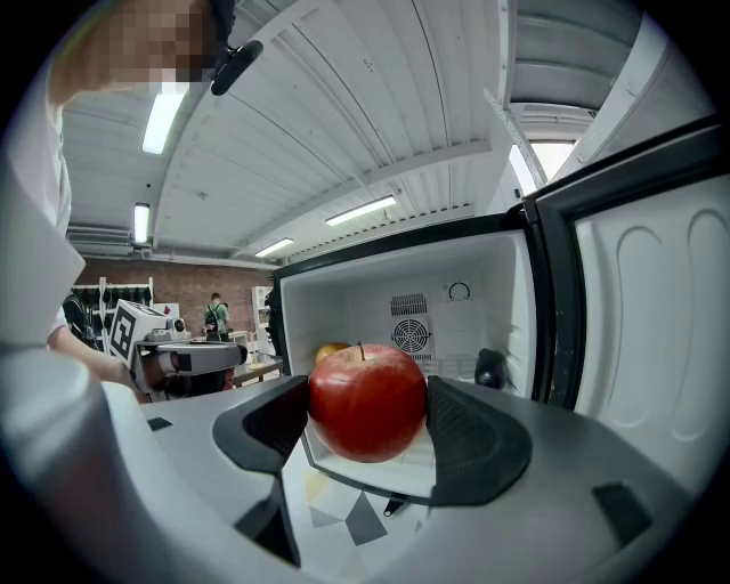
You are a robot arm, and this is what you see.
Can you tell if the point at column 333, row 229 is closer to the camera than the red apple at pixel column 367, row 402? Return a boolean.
false

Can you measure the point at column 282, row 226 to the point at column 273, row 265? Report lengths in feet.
About 6.3 ft apart.

